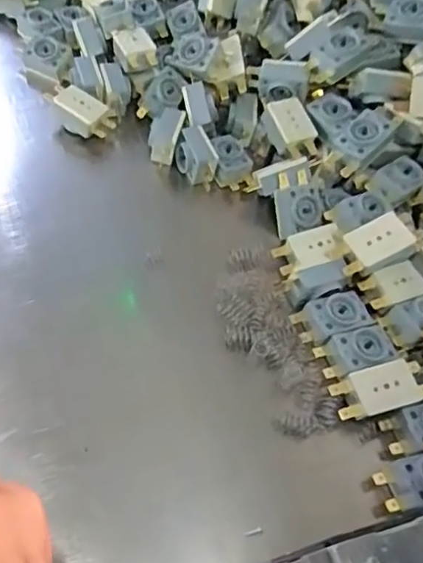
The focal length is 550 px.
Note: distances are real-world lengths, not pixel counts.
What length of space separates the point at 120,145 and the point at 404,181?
0.22m

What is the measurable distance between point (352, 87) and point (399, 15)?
0.06m

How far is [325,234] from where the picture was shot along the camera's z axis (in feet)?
1.33

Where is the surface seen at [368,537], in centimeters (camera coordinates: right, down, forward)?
(6.2, 10.6, 23.8)

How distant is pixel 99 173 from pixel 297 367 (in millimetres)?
223

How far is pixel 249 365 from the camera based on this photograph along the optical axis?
1.193 ft

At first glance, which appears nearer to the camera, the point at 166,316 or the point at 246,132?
the point at 166,316

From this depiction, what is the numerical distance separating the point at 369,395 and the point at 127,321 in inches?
6.10

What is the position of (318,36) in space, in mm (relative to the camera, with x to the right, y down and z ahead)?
(77, -184, 440)

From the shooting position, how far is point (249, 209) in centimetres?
44.7

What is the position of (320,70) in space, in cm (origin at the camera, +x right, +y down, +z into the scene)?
(7.8, -15.7, 43.7)

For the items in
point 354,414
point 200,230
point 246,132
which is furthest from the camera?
point 246,132

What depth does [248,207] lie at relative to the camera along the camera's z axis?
17.63 inches

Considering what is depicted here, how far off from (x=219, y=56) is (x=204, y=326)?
0.752 feet

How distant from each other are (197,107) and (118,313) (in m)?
0.19

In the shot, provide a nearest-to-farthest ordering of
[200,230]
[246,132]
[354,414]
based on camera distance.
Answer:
1. [354,414]
2. [200,230]
3. [246,132]

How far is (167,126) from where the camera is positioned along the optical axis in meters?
0.44

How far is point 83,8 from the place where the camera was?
51.7 centimetres

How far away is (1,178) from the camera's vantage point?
0.43 meters

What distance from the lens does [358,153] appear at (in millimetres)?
414

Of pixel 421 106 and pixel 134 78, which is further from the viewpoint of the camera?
pixel 134 78

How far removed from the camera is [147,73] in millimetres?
467
